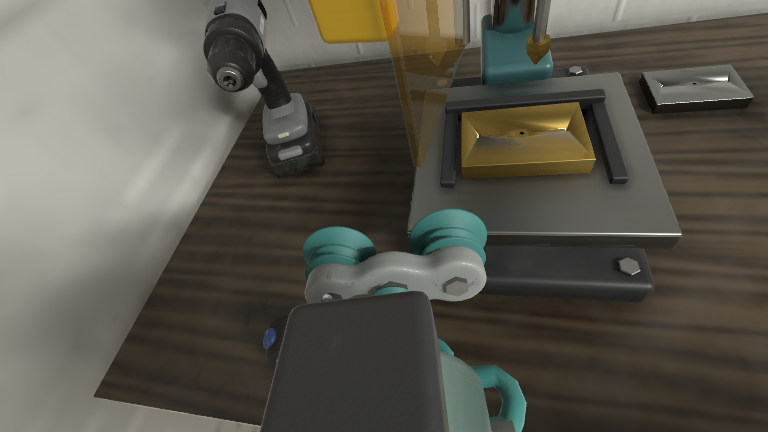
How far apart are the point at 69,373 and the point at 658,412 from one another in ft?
1.967

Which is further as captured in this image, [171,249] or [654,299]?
[171,249]

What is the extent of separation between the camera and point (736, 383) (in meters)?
0.279

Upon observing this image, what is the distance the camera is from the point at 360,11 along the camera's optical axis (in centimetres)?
10.1

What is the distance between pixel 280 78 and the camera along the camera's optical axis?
49.6cm

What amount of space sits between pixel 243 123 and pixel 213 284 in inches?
15.56

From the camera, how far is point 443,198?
0.972 ft

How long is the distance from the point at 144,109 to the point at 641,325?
65.4 cm

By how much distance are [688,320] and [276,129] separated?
51.0 cm

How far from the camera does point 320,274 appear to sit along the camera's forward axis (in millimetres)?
134

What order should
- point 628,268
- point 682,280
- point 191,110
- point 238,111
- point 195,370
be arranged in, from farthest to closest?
point 238,111
point 191,110
point 195,370
point 682,280
point 628,268

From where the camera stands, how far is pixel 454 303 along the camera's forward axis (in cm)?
36.5

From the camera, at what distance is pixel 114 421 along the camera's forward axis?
0.463 m

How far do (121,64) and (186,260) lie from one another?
27.6cm

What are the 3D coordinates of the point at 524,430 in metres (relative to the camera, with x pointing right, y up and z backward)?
(0.115, -0.176, -0.290)

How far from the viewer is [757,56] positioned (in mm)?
479

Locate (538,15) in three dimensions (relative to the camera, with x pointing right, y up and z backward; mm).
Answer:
(96, 125, -220)

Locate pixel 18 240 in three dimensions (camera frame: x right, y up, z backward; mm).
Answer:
(-379, -25, -366)

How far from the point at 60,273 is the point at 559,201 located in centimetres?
52.7

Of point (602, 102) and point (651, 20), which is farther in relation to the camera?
point (651, 20)

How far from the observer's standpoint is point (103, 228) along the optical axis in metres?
0.450

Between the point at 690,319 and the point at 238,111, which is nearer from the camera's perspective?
the point at 690,319

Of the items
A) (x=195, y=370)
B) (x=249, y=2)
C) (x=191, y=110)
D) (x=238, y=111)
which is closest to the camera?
(x=195, y=370)
